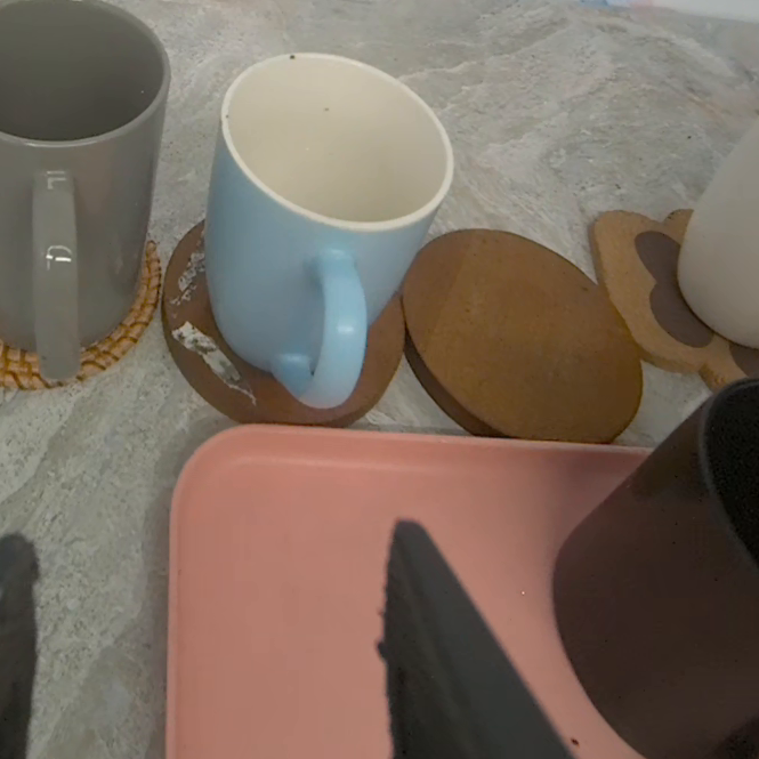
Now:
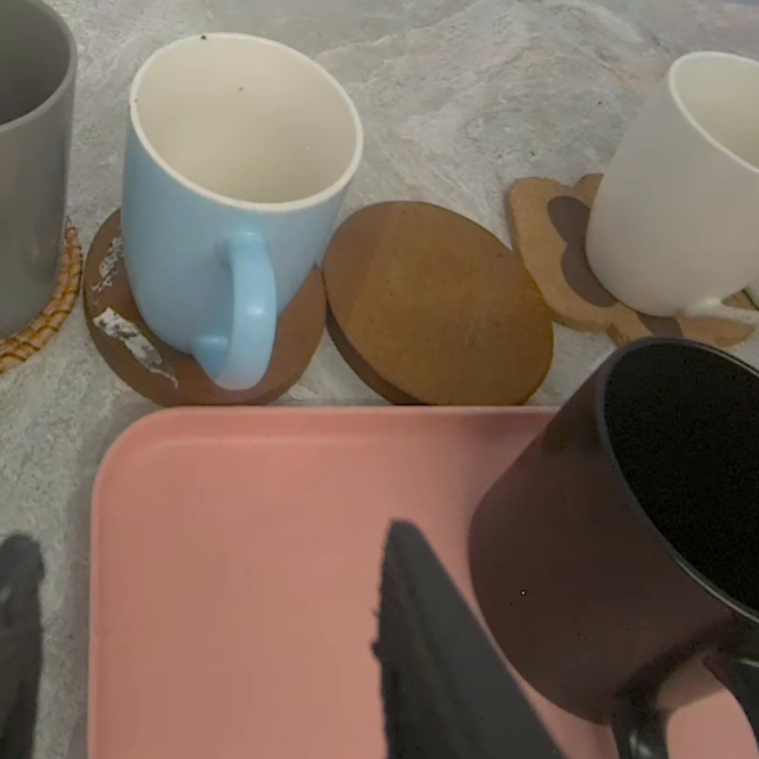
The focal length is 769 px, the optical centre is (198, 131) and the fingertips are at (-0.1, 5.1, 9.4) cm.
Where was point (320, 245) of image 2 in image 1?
[401, 270]
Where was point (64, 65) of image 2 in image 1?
[158, 80]
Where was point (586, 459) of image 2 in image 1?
[685, 504]
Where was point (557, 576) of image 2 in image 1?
[650, 623]
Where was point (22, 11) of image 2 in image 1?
[120, 27]
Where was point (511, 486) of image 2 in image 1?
[599, 527]
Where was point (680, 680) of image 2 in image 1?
out of view
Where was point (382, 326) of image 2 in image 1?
[463, 355]
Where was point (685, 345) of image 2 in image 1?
out of view
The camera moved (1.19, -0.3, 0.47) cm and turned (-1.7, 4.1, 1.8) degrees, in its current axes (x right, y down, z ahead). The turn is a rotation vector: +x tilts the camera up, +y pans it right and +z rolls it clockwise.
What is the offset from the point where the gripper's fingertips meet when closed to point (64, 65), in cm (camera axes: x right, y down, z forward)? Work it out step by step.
Same point in image 1: (158, 80)
Lens distortion: small
With the camera's turn undone = (158, 80) rotated by (1.7, -4.1, -1.8) degrees = (100, 59)
Parallax in x = 100 - 64 = 36 px
Pixels from centre = 100 - 198 = -98 px
Depth = (focal length · move right - pixels from centre · move ahead) / parallax = (769 · 1.19 - (-98) · 0.47) / 36 = (915.11 - (-46.06)) / 36 = 961.17 / 36 = 26.7 cm
Right of the camera ≈ -4.6 cm
Down from the camera ≈ -2.1 cm
Offset = (right, down, depth) - fingertips = (-4.6, -2.1, 26.7) - (-0.1, 5.1, 9.4) = (-4.5, -7.2, 17.3) cm
Is that point where the fingertips would close? no
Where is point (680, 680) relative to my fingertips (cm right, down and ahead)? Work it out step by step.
Same point in image 1: out of view, so can't triangulate
Estimated depth ≈ 22.1 cm
Right of the camera ≈ 13.9 cm
Down from the camera ≈ 14.8 cm
Offset = (right, down, depth) - fingertips = (13.9, 14.8, 22.1) - (-0.1, 5.1, 9.4) = (14.0, 9.7, 12.7) cm
Is that point where the fingertips would close? no
